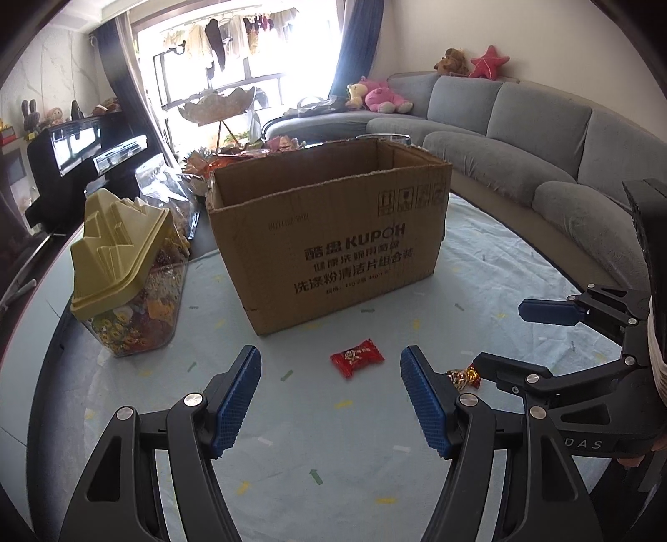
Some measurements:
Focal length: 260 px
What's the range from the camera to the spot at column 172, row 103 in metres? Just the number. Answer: 2.611
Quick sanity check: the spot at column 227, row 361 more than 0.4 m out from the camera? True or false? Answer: False.
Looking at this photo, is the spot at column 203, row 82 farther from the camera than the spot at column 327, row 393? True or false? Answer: True.
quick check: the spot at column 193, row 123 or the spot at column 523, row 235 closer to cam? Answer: spot at column 193, row 123
